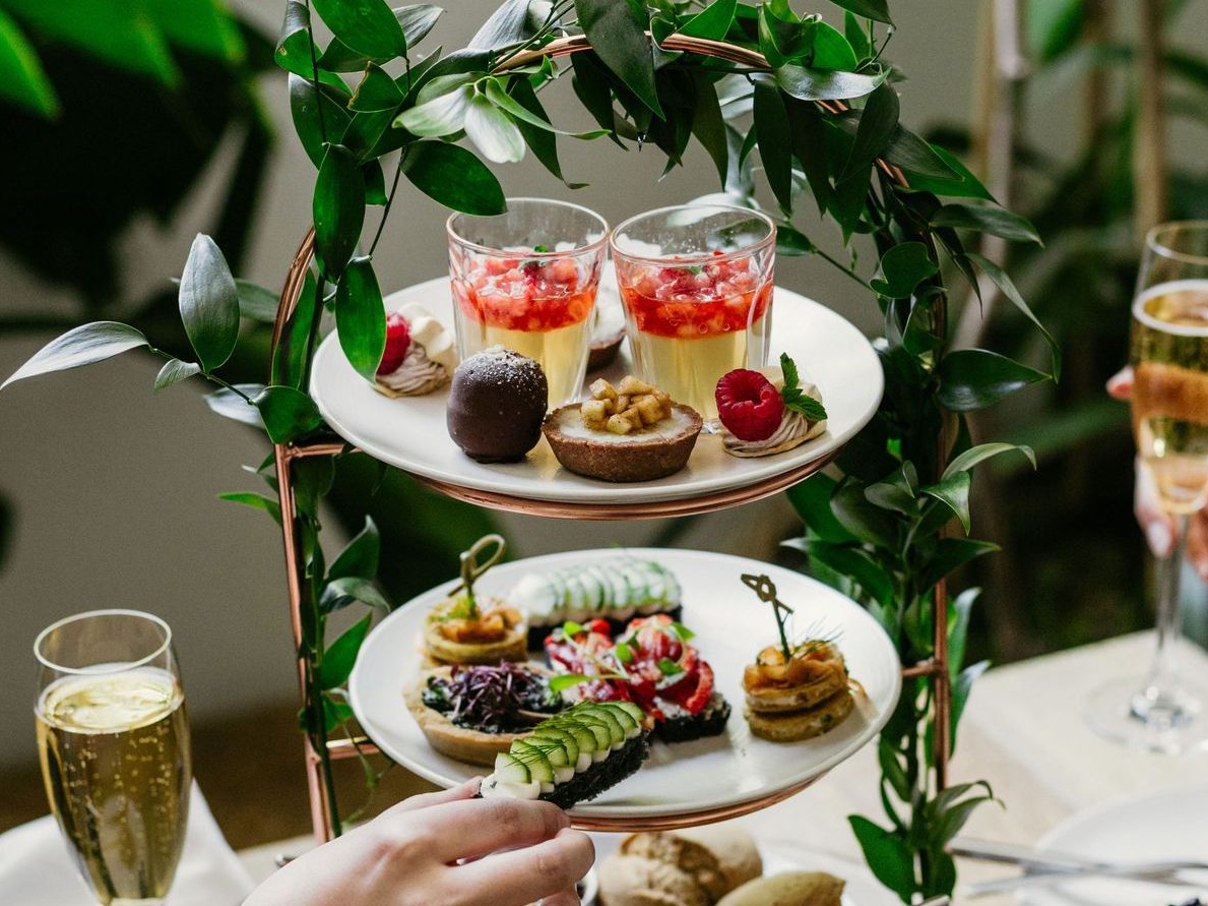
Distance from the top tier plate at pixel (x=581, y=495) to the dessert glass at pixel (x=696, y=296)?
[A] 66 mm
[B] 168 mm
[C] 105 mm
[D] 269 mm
C
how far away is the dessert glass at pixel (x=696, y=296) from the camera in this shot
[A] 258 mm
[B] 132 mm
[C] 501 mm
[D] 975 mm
D
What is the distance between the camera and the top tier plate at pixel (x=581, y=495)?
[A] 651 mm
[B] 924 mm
B
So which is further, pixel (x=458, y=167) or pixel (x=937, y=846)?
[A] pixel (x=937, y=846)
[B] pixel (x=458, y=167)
A
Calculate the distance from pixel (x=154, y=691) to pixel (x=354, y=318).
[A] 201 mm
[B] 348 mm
A
